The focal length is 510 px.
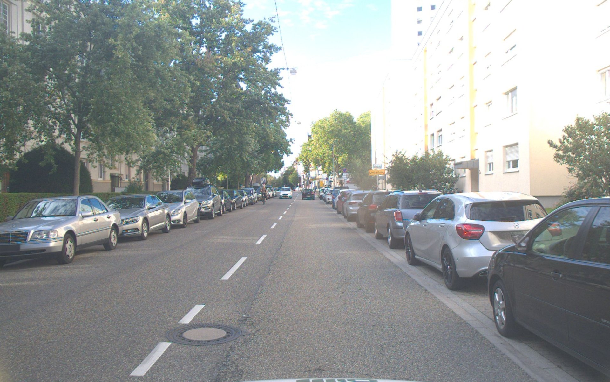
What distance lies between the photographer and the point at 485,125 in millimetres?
31450

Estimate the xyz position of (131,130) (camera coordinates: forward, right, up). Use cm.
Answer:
(2250, -785, 241)

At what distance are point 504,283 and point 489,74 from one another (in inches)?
1112

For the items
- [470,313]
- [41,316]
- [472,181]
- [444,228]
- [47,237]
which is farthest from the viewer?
[472,181]

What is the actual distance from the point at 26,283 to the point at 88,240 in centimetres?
381

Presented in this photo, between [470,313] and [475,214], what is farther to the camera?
[475,214]

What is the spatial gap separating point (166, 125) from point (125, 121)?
1986 cm

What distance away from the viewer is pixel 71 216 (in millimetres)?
11387

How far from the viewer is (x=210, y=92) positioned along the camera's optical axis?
43.1 meters

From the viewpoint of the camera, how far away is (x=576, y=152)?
18.4 metres

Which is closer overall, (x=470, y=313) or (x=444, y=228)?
(x=470, y=313)

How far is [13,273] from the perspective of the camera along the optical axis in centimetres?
986

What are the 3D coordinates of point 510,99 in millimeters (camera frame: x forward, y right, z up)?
(27376, 10673, 4470)

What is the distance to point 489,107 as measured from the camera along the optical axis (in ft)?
103

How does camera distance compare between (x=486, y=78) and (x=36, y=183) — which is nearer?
(x=36, y=183)

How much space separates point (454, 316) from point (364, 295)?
1.57 meters

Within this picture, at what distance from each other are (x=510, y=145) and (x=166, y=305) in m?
24.5

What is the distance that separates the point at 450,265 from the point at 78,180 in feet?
65.0

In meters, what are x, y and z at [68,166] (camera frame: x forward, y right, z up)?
(27.19, -12.82, 1.09)

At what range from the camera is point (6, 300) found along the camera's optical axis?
6974 mm

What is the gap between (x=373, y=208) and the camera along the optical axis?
18.7 metres

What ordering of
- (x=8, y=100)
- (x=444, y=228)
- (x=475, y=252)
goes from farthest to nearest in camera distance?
(x=8, y=100), (x=444, y=228), (x=475, y=252)

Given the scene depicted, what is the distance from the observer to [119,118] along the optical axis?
22.0 meters
